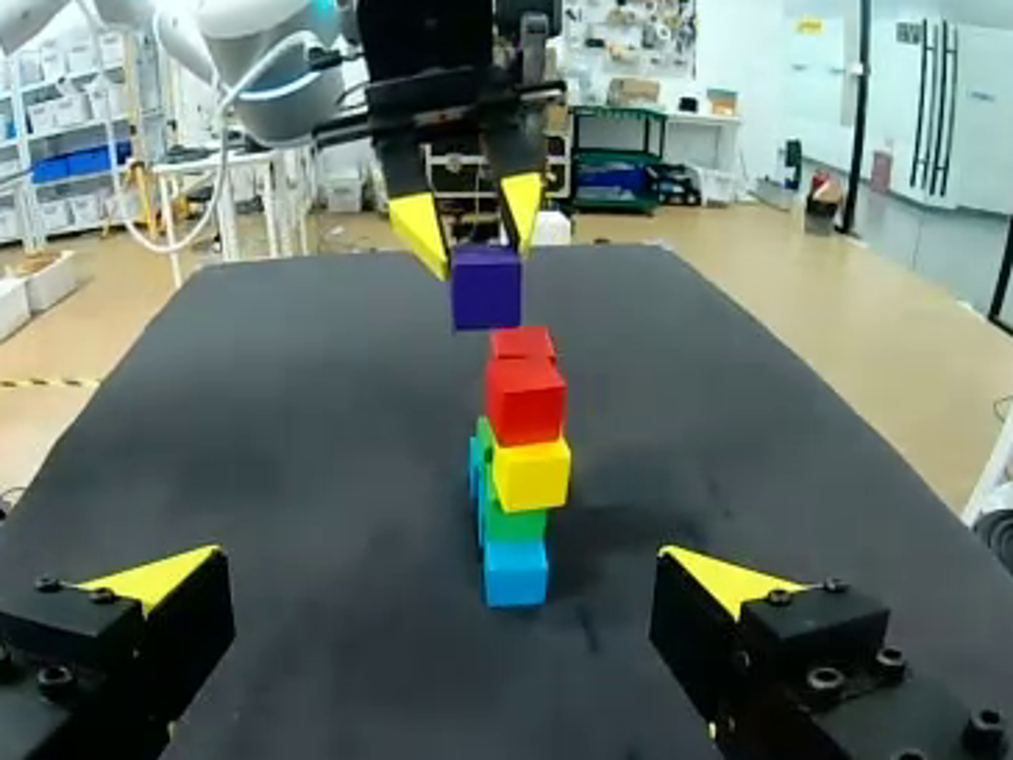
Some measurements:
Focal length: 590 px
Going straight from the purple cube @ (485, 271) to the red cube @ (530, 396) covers 58 mm.
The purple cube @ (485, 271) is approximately 29 mm in width.
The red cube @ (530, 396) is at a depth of 256 mm.
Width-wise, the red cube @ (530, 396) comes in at 35 mm.
